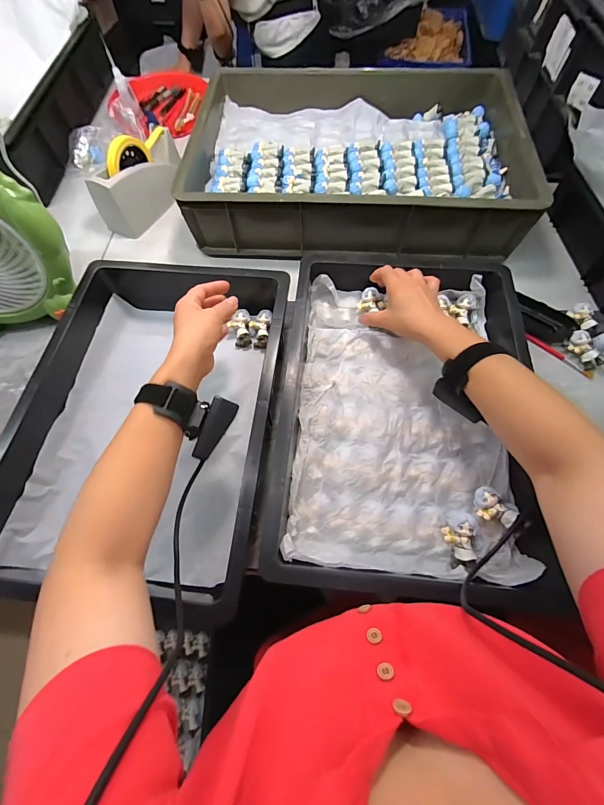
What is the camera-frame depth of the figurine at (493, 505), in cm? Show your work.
Opposite edges: (475, 492), (513, 524)
True size across the line of sight ≈ 5.8 cm
Size in the image = √((513 − 475)² + (524 − 492)²) = 50 px
Focal length ≈ 340 px
Depth = focal length × true size ÷ size in the image = 340 × 5.8 ÷ 50 = 39.4 cm
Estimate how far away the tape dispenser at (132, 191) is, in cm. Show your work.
Opposite edges: (97, 210), (180, 158)
True size across the line of sight ≈ 19.2 cm
Size in the image = √((180 − 97)² + (210 − 158)²) = 98 px
Depth = focal length × true size ÷ size in the image = 340 × 19.2 ÷ 98 = 66.6 cm
